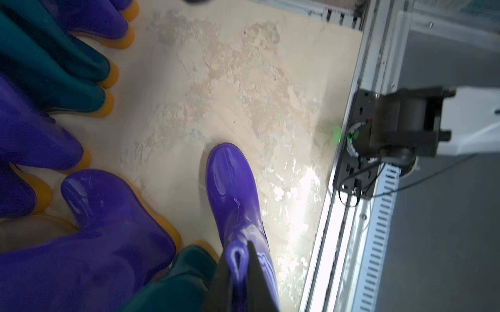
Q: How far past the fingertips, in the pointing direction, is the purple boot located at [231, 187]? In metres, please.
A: It's 0.165 metres.
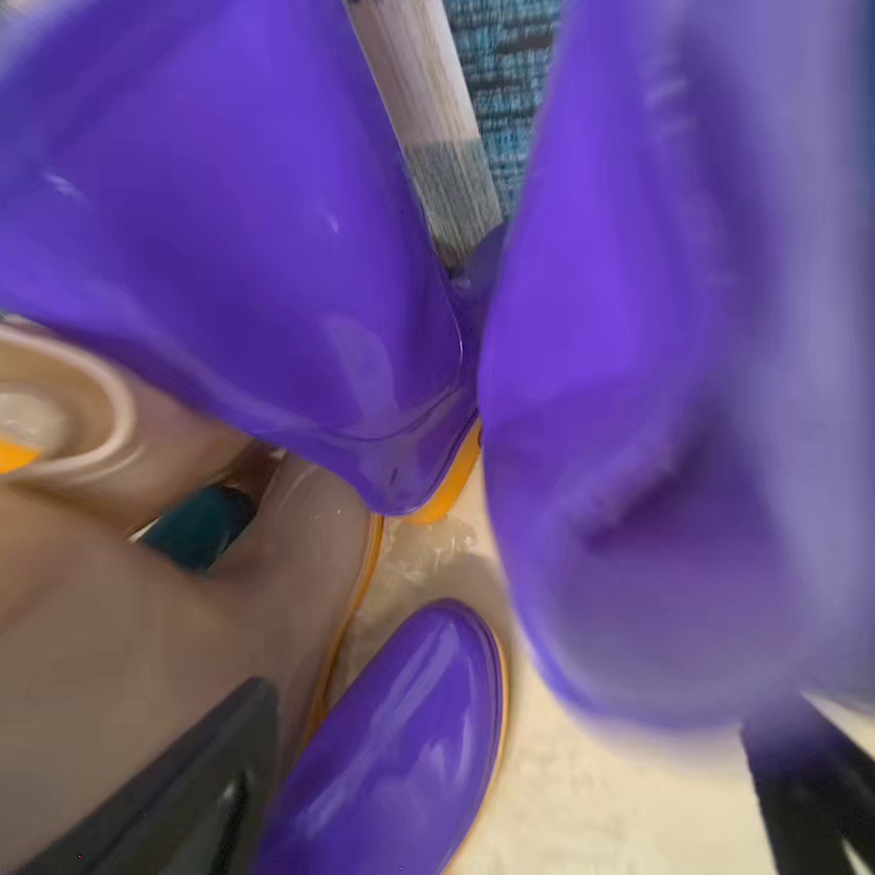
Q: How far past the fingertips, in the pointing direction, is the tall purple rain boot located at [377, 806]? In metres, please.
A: It's 0.071 metres.
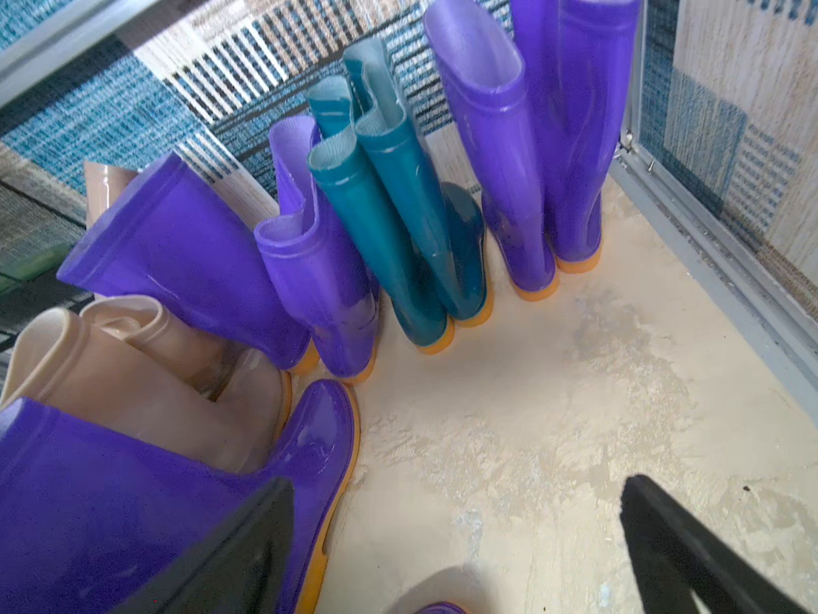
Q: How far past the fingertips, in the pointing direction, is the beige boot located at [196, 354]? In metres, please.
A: It's 0.273 metres.
